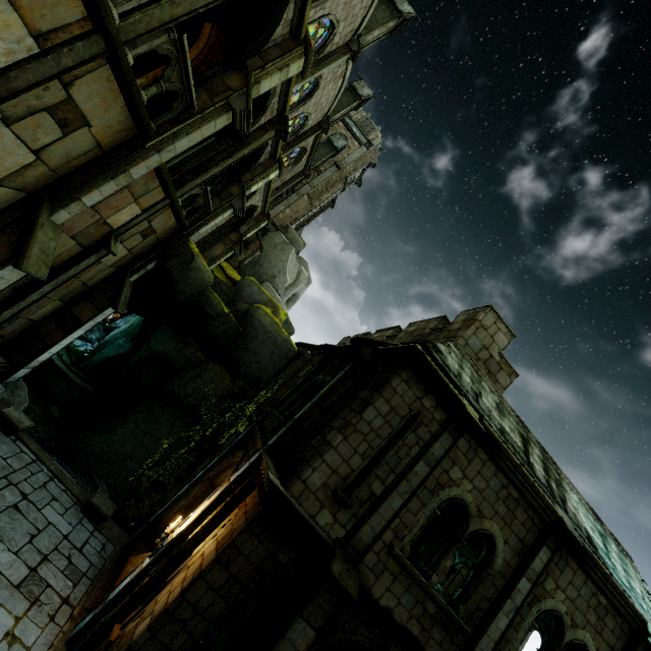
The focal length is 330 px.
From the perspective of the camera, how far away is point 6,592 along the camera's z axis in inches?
269

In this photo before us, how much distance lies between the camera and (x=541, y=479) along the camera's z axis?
340 inches

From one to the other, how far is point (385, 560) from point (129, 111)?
11.4 meters

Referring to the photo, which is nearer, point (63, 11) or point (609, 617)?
point (63, 11)

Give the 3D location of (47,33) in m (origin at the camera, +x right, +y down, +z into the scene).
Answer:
(-4.43, -4.65, 5.18)

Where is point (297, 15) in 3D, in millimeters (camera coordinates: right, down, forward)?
(-777, -8609, 9047)

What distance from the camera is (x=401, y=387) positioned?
298 inches

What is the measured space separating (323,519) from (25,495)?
861 cm

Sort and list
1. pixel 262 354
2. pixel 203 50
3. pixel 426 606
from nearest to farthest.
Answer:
pixel 426 606, pixel 203 50, pixel 262 354

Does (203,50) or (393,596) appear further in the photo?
(203,50)

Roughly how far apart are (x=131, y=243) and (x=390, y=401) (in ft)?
36.6

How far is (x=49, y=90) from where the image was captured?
5.89m

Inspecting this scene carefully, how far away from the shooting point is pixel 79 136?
7094 millimetres

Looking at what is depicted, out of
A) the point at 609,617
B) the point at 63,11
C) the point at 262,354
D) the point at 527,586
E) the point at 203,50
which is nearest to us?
the point at 63,11

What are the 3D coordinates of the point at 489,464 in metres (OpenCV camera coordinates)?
(3.95, 3.34, 7.82)

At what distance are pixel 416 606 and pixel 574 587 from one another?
14.4 feet

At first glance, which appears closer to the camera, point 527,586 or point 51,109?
point 51,109

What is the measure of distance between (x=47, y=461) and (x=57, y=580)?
4105mm

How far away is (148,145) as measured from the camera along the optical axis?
823cm

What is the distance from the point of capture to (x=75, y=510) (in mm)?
10164

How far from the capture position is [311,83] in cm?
1870

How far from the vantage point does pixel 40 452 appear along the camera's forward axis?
10.7 metres

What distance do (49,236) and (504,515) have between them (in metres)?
12.8
